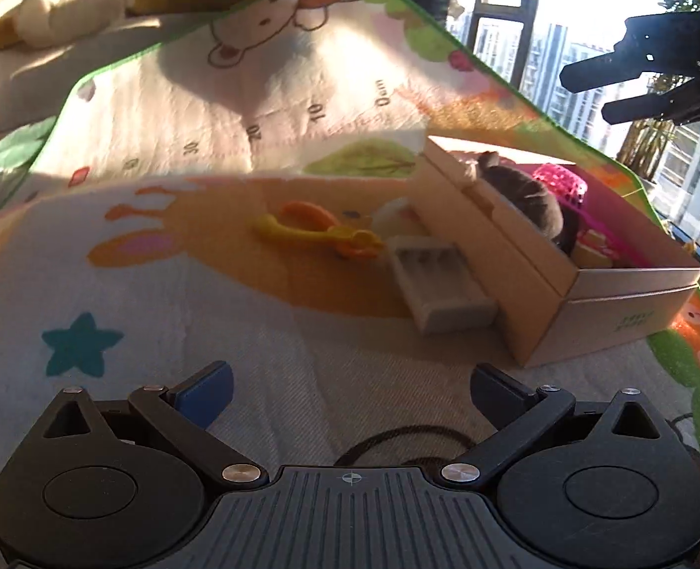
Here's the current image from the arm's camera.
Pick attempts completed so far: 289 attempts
What is the depth value of pixel [457, 10]? (Unit: mm)
about 1265 millimeters

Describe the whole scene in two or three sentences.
A black gripper faces a brightly patterned mat with cartoon shapes, lit by sunlight from a window. On the mat are a yellow and orange object, a pale slotted piece and a cardboard box holding assorted items, including something dark and something bright pink. Tall buildings are visible outside.

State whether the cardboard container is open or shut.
Open, with items inside

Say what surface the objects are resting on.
They are resting on a light-coloured mat printed with colourful cartoon designs.

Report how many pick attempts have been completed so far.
So far, 289 attempts have been completed.

